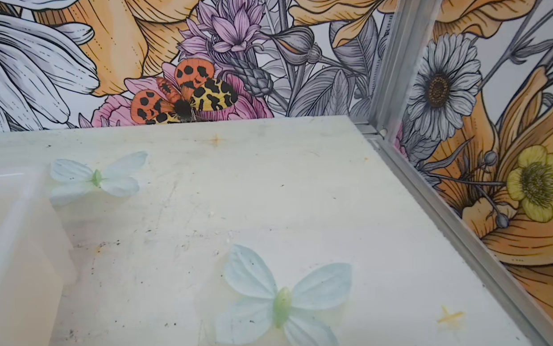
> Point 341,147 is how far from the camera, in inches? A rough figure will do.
16 in from the camera.
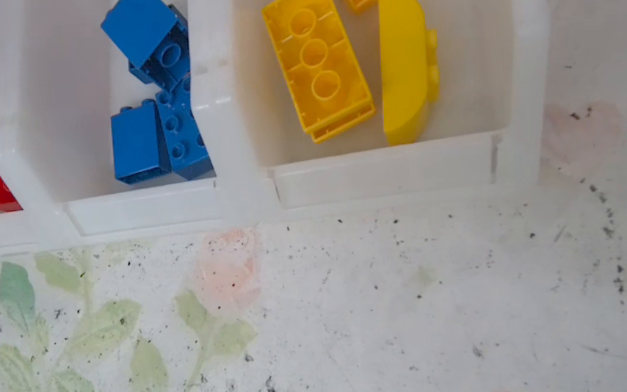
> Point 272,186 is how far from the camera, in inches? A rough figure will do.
9 in from the camera.
